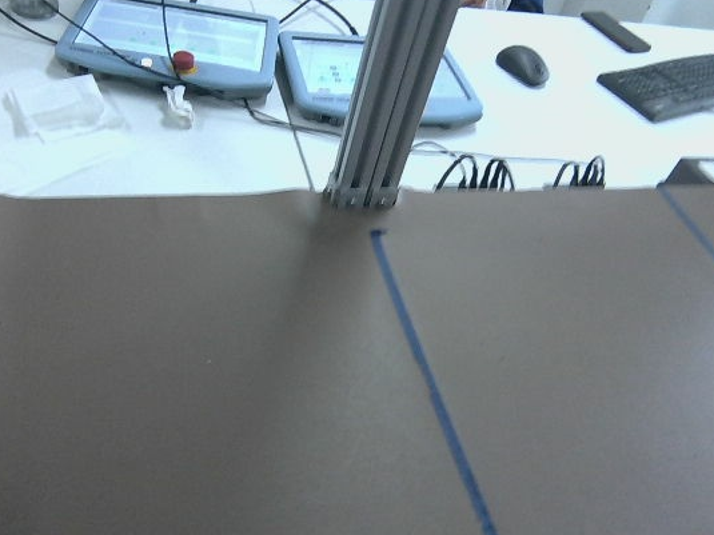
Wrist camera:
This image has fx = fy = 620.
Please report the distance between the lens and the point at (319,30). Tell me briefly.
About 107.3 centimeters.
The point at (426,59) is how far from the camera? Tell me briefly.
About 51.8 centimeters.
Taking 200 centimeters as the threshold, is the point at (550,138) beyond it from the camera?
No.
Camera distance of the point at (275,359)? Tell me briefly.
Approximately 48.1 centimeters.
